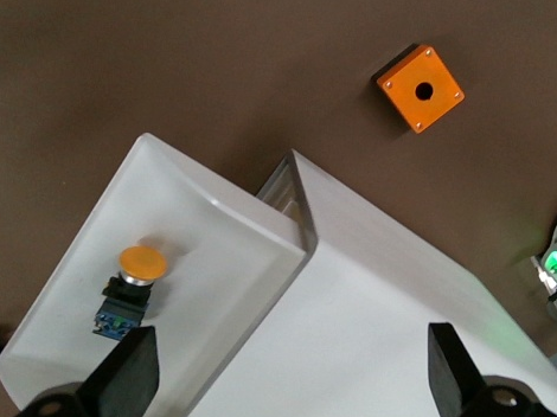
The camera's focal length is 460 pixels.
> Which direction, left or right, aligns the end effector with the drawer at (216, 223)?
Left
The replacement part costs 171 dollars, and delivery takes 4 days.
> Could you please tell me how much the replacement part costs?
171 dollars
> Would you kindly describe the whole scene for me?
A white unit with an open drawer sits on a brown surface, and a push button with an orange cap is inside the drawer. An orange box with a round hole lies on the surface at the upper right, and part of a device with a green light shows at the right edge. Two dark gripper fingers reach in from the bottom of the picture.
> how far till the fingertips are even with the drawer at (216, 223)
Roughly 0.233 metres
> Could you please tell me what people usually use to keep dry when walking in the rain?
An umbrella or a raincoat
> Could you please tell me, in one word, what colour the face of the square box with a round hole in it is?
Orange
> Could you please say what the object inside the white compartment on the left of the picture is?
A push button with a rounded cap
